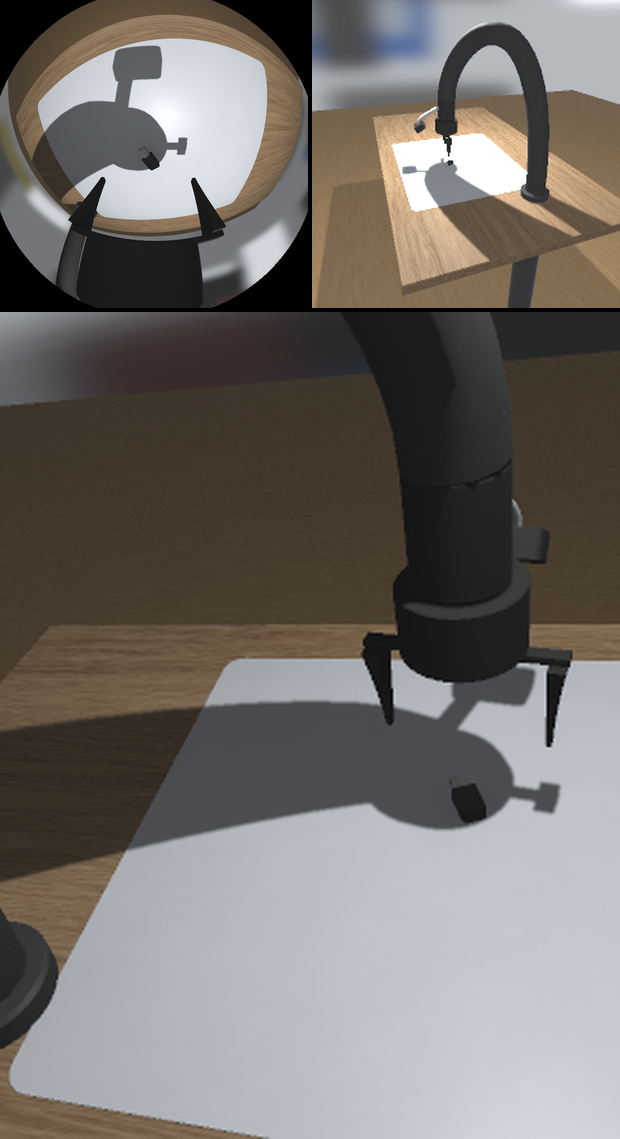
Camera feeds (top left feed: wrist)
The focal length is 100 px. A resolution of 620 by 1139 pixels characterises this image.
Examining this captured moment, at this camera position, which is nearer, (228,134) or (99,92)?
(99,92)

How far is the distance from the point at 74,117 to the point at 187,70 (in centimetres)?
19.8

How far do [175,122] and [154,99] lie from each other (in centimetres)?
4.6

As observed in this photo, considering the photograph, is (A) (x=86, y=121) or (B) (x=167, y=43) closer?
(B) (x=167, y=43)

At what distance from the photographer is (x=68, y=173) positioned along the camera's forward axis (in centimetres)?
20.6

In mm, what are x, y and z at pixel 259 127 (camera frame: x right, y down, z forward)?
(231, -59, 133)

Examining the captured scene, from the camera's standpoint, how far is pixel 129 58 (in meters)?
0.094

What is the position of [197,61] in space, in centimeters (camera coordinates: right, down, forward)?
(6.1, -13.1, 9.3)

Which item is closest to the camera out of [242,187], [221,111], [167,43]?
[167,43]

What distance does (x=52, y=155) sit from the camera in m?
0.179

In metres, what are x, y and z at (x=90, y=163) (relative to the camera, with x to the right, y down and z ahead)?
(-0.132, 0.019, 0.185)

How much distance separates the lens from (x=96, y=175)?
0.203 m

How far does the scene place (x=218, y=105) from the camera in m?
0.125

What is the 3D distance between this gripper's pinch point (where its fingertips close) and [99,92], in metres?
0.142

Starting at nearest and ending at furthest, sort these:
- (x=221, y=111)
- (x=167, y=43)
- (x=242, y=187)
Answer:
(x=167, y=43), (x=221, y=111), (x=242, y=187)

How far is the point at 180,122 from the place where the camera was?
0.143 meters

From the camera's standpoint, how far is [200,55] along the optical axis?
0.282ft

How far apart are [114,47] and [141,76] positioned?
0.068 metres

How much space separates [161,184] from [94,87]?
21.8 centimetres

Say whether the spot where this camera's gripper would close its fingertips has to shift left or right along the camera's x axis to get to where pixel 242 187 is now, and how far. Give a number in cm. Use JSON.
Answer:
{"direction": "right", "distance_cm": 30.1}

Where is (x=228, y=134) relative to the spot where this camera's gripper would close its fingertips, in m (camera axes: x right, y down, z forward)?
(0.143, -0.066, 0.032)

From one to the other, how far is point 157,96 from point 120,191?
218 millimetres

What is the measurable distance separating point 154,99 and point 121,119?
56 mm

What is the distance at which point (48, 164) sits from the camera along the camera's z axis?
197mm

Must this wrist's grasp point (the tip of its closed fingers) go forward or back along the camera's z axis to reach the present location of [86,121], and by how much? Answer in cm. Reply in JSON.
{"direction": "forward", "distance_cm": 2.4}

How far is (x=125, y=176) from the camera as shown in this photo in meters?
0.200
